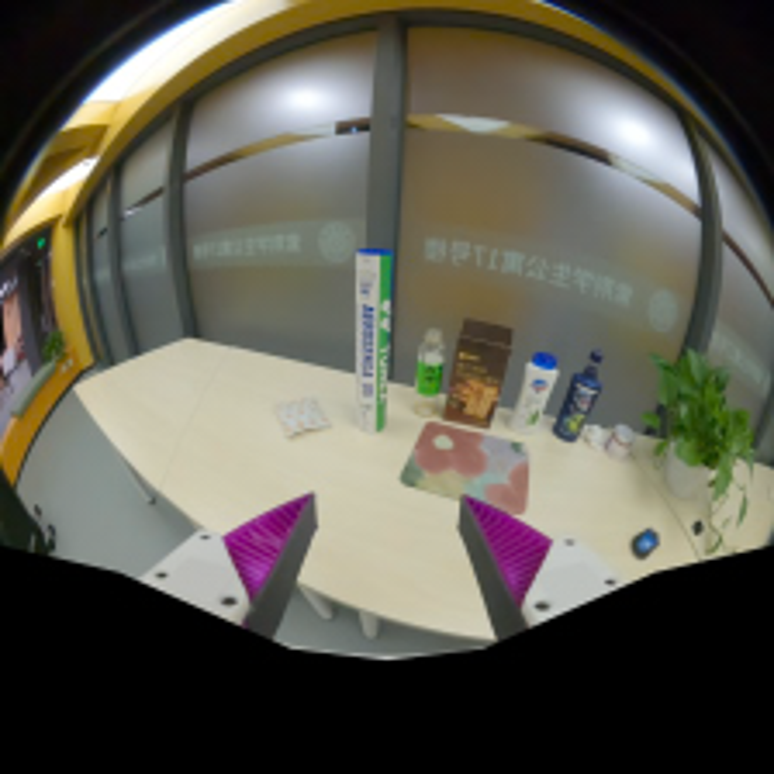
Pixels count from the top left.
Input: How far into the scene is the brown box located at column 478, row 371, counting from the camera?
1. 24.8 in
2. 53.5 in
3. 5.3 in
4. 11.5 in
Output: 1
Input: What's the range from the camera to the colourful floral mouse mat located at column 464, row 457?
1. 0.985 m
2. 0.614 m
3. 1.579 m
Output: 2
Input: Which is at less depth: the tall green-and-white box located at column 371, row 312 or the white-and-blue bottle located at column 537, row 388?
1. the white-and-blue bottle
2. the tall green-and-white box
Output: 2
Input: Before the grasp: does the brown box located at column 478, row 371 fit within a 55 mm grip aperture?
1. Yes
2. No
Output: 2
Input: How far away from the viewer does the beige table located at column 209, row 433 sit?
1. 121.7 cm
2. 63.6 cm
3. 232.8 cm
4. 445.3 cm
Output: 2
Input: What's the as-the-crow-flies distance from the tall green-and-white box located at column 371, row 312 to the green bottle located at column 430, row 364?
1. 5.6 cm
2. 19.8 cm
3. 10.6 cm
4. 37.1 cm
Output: 2
